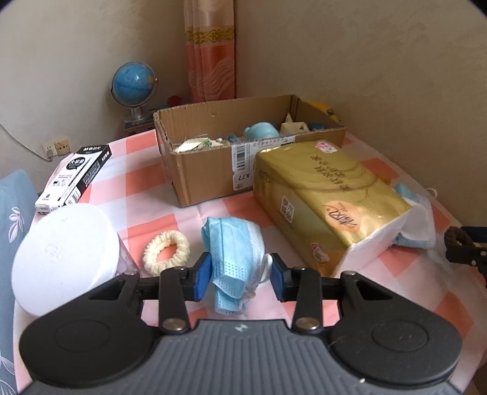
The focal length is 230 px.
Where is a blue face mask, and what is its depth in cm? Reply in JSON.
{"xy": [234, 242], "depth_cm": 14.2}
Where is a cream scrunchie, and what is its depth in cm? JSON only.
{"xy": [163, 240], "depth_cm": 20.0}
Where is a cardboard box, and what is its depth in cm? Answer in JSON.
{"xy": [208, 173], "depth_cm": 22.5}
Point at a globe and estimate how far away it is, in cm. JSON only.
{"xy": [134, 83], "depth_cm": 79.1}
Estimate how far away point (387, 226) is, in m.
0.15
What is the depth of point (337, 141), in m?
0.27
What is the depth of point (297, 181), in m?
0.18
